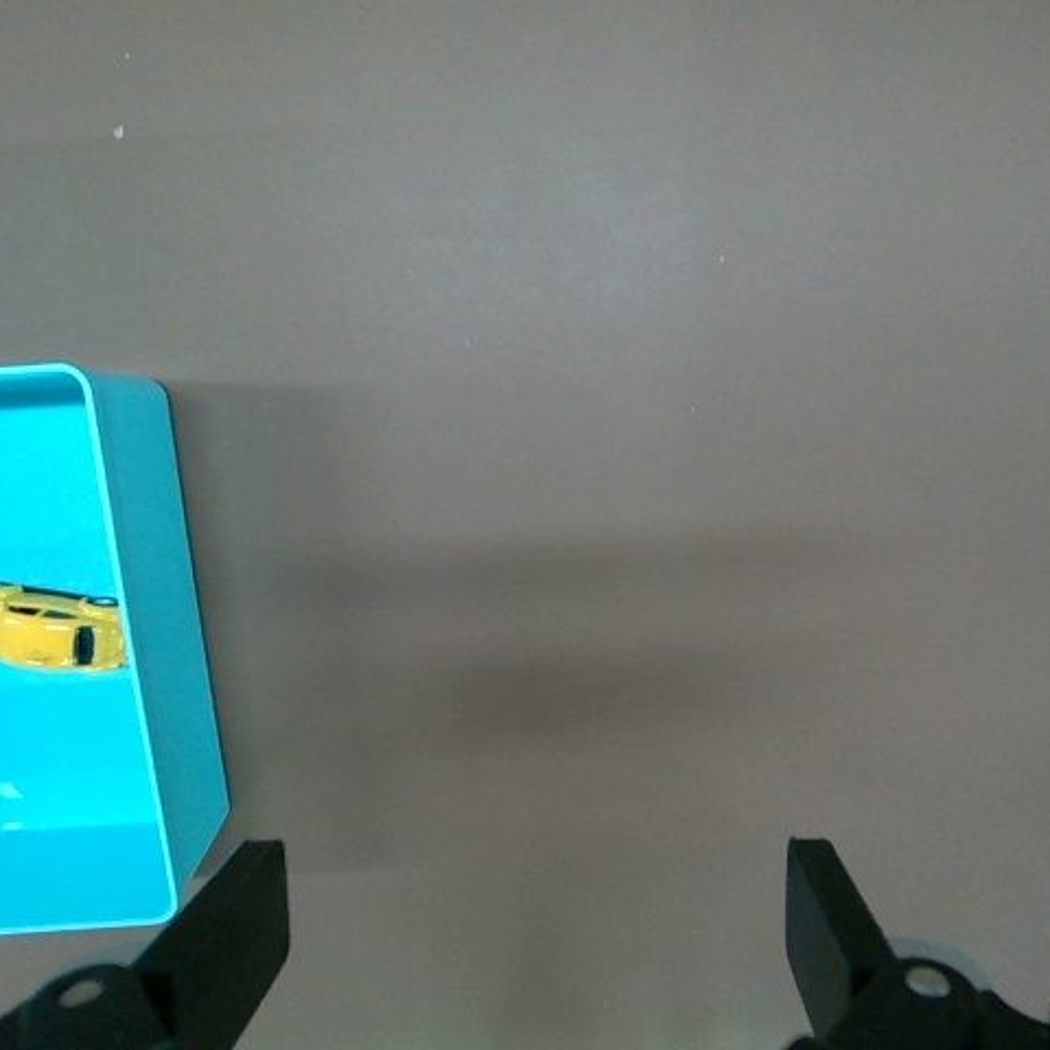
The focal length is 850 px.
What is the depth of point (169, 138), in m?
0.499
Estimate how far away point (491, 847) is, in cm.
59.8
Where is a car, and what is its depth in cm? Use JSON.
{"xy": [40, 626], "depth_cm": 52.1}
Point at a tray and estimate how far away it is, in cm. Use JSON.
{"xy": [169, 637], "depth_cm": 50.6}
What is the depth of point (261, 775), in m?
0.584
